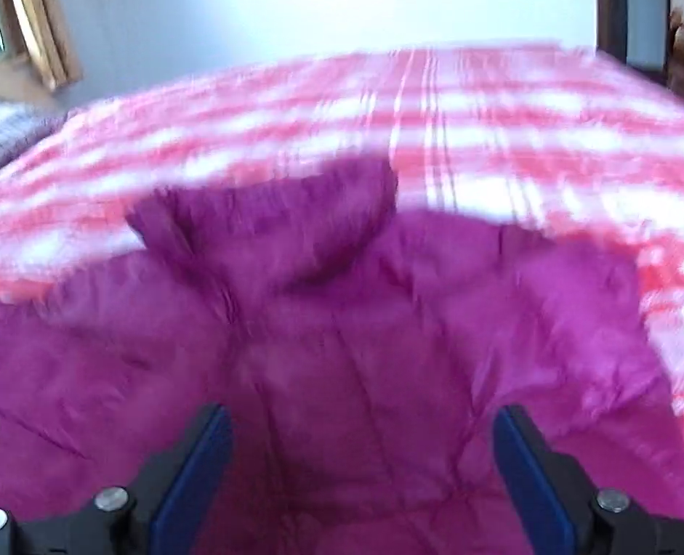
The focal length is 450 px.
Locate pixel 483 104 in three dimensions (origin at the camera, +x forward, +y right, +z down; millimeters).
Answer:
(592, 204, -255)

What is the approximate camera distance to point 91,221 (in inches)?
19.01

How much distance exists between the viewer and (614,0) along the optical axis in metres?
2.705

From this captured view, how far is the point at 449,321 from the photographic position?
0.695 feet

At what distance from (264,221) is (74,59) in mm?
1757

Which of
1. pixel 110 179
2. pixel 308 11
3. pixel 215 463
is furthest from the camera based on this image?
pixel 308 11

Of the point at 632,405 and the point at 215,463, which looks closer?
the point at 215,463

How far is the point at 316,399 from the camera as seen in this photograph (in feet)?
0.633

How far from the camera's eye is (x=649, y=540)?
51 millimetres

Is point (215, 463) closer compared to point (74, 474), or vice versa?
point (215, 463)

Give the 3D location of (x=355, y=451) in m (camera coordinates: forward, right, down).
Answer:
(0.172, 0.005, 0.071)

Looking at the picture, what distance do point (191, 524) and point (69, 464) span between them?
152 millimetres

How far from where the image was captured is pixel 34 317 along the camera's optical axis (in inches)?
10.71

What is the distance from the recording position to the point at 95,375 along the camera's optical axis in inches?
8.83

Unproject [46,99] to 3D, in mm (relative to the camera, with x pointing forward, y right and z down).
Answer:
(1420, -1210, -737)

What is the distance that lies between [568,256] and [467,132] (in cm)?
33.0

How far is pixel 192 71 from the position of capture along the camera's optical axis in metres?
2.005

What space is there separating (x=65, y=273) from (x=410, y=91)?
1.898 feet

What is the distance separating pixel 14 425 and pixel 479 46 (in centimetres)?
122.5

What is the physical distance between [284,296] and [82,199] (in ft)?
1.458

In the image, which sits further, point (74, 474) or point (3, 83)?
point (3, 83)

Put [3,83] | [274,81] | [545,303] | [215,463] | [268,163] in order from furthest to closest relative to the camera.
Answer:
[3,83] > [274,81] > [268,163] > [545,303] > [215,463]

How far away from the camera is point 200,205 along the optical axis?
353 mm
